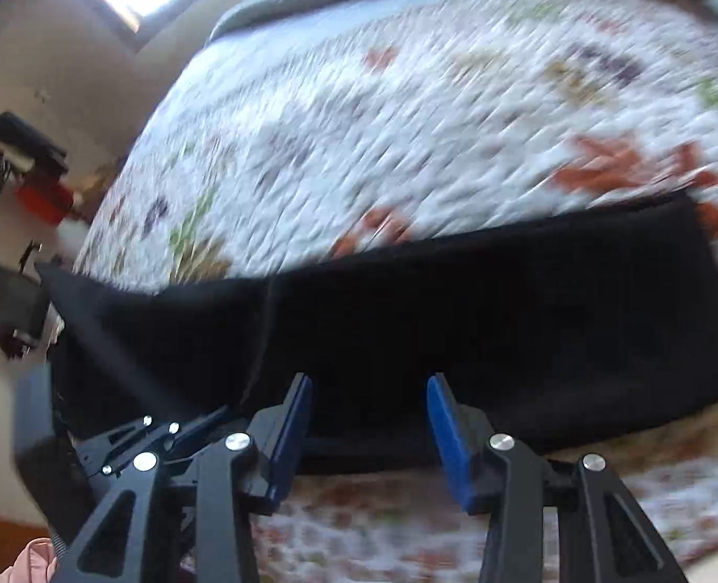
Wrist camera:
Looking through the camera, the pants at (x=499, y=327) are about 6.2 inches away.
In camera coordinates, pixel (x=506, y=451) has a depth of 2.7 inches.
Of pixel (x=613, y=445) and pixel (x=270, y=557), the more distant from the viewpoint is pixel (x=270, y=557).
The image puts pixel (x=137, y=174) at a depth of 24.7 inches.
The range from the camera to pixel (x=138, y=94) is 61.6 inches.
